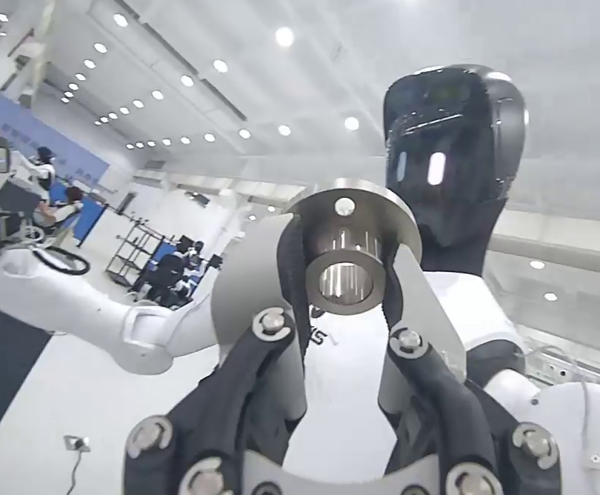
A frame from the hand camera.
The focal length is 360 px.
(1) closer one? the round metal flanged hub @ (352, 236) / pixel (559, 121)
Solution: The round metal flanged hub @ (352, 236), it seems.
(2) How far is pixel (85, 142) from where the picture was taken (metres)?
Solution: Its depth is about 8.971 metres.
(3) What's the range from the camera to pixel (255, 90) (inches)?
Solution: The depth is 318.5 inches.
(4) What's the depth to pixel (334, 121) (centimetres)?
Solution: The camera is 768.3 centimetres from pixel (334, 121).
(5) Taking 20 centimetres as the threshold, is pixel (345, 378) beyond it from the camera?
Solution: yes
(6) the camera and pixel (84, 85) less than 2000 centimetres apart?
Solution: yes
